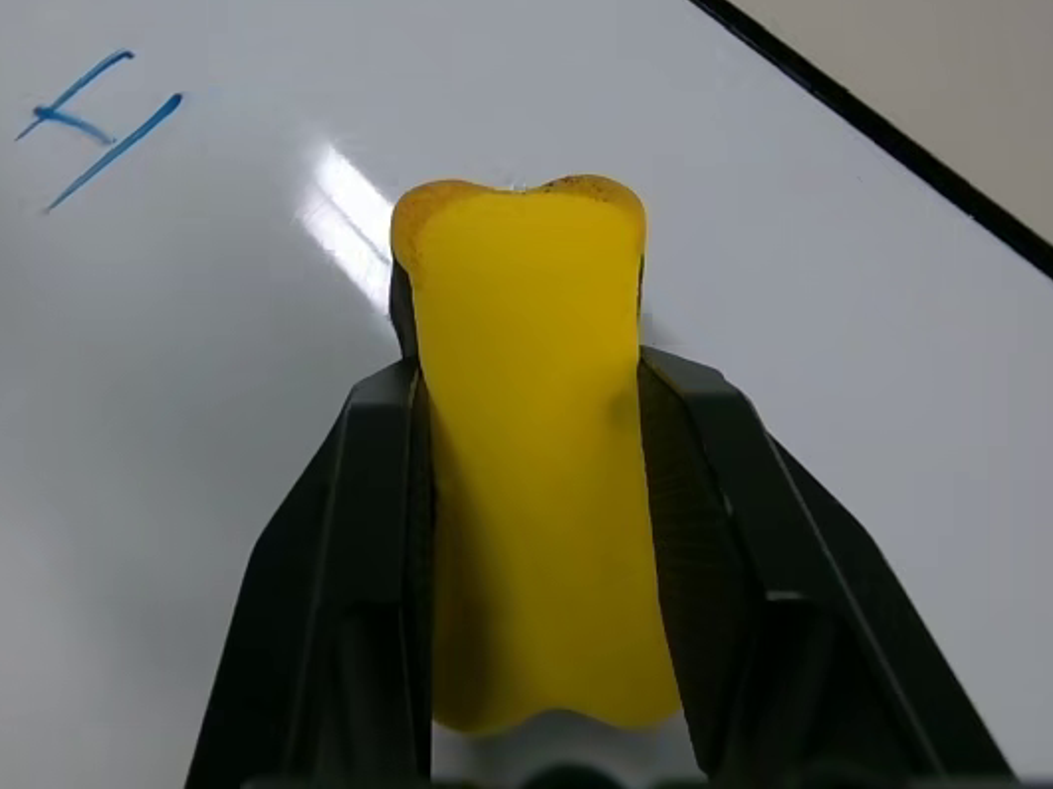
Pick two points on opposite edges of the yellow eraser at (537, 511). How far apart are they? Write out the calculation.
True span ~ 6.2 cm
Edge pixels: (515, 192), (551, 706)
Span in pixels = sqrt((551 - 515)**2 + (706 - 192)**2) = 515 px
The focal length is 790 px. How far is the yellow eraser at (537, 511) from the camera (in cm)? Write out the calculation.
Depth = focal length * true span / span in pixels = 790 * 6.2 / 515 = 9.5 cm
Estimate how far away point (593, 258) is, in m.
0.100
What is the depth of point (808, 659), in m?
0.063
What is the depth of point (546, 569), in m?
0.089
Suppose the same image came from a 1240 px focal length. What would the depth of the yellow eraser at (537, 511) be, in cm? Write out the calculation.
Depth = focal length * true span / span in pixels = 1240 * 6.2 / 515 = 14.9 cm
